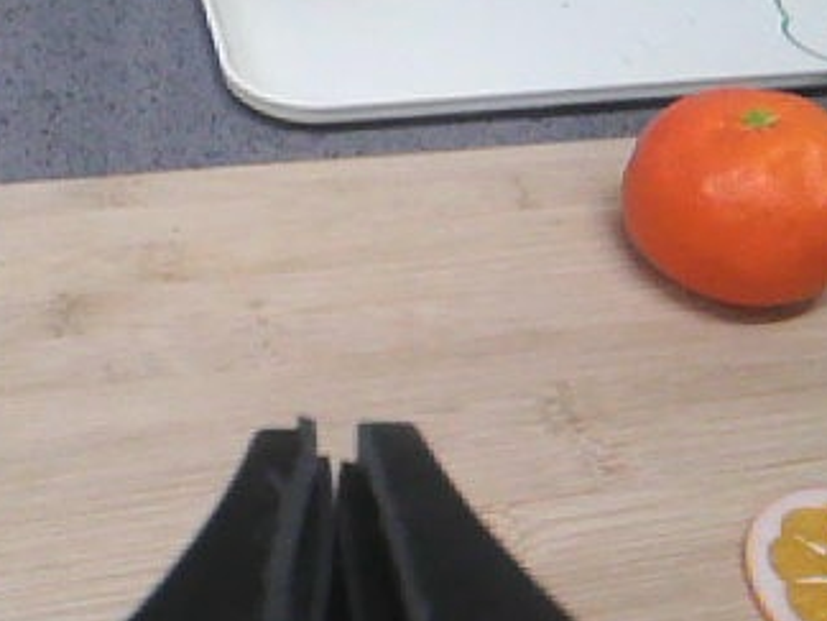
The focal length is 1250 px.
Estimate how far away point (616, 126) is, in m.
0.482
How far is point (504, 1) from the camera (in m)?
0.544
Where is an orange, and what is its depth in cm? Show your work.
Position in the image: (749, 182)
Edge pixels: (746, 90), (746, 305)
Apparent size = 305 - 90 = 215 px
True size ≈ 6.4 cm
Distance from the camera = focal length · true size / apparent size = 1250 · 6.4 / 215 = 37.2 cm
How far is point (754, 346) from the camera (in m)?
0.371
